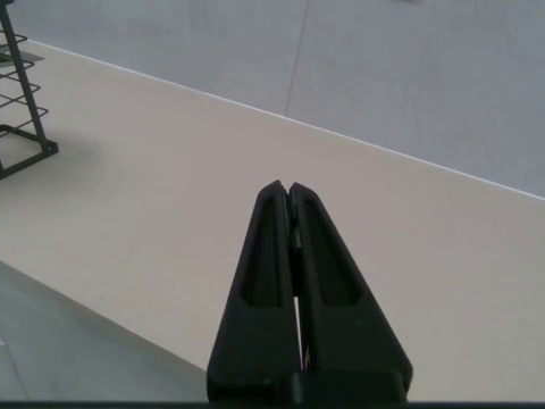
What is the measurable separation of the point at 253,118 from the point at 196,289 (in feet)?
1.44

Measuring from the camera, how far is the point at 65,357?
1.486ft

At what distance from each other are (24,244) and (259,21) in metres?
0.57

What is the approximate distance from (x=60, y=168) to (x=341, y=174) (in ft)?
1.40

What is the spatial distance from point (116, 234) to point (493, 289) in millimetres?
454

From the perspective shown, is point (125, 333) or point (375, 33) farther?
point (375, 33)

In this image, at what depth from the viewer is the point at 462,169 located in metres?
0.71

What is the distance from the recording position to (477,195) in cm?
61.8

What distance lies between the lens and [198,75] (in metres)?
0.85

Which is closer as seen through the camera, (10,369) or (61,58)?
(10,369)

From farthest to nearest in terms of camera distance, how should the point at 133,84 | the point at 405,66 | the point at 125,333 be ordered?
1. the point at 133,84
2. the point at 405,66
3. the point at 125,333

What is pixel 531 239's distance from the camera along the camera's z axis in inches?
21.44

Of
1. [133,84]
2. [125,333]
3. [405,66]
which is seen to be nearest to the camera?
[125,333]

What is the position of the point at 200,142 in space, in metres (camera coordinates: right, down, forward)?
(-0.125, -0.105, 0.628)

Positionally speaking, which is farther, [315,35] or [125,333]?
[315,35]

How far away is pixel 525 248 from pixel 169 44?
2.597 feet

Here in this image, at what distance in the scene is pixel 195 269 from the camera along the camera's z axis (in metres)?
0.40

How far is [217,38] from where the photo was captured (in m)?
0.78

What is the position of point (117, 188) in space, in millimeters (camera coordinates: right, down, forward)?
(-212, -22, 496)

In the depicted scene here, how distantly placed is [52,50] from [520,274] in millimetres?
1098

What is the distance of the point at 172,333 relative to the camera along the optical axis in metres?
0.34

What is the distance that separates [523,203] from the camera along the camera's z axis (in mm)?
620

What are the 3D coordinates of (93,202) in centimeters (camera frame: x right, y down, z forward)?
(-23.1, -0.2, 46.5)
